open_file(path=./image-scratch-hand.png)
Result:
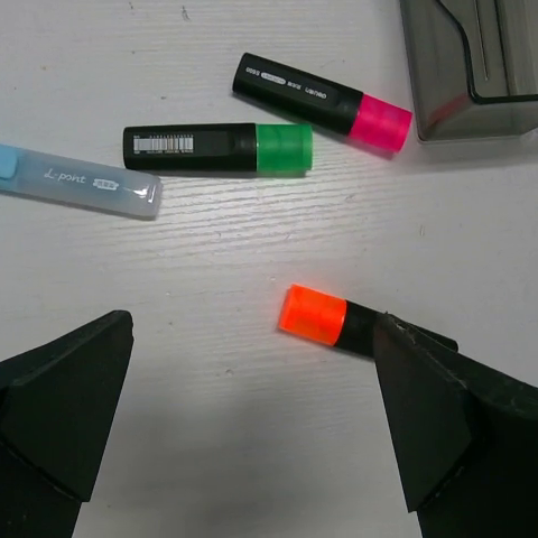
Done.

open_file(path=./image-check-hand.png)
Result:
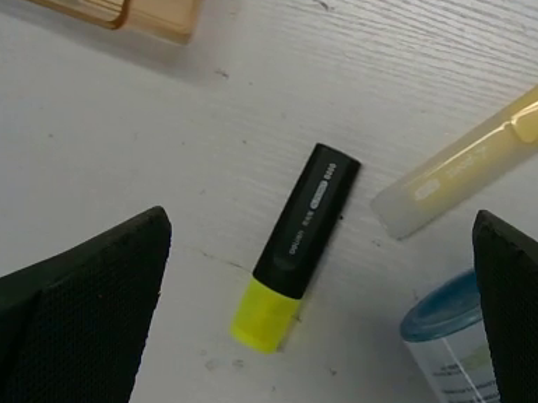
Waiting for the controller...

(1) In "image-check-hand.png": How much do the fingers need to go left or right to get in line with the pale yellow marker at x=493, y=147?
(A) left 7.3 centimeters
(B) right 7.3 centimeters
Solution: (B)
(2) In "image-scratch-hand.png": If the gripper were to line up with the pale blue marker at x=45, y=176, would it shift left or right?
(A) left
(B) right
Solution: (A)
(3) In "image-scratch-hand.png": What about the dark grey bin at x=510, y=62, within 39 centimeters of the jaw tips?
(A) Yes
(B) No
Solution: (A)
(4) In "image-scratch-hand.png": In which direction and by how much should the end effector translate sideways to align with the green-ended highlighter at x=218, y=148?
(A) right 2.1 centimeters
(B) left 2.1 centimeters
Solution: (B)
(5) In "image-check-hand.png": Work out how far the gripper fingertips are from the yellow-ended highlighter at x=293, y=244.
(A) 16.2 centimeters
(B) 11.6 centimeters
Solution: (B)
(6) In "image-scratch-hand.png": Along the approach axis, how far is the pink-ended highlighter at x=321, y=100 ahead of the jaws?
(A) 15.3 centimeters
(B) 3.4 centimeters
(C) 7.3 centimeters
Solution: (A)
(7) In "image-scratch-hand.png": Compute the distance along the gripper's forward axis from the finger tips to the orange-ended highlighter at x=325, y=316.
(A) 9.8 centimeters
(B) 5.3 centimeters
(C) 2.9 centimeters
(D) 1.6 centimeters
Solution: (B)
